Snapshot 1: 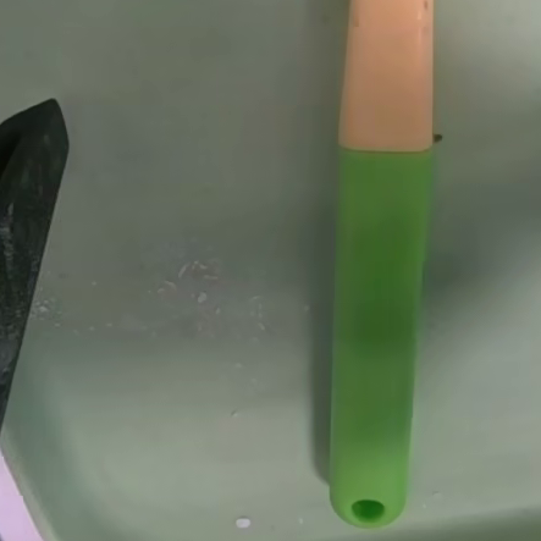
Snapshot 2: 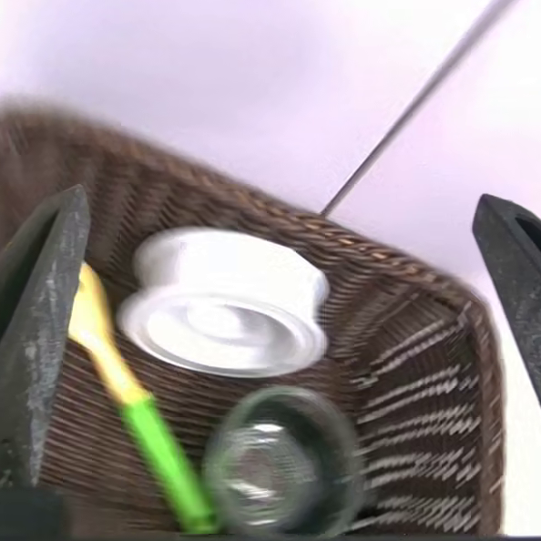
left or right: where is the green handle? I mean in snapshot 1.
Right.
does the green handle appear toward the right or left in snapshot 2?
Left.
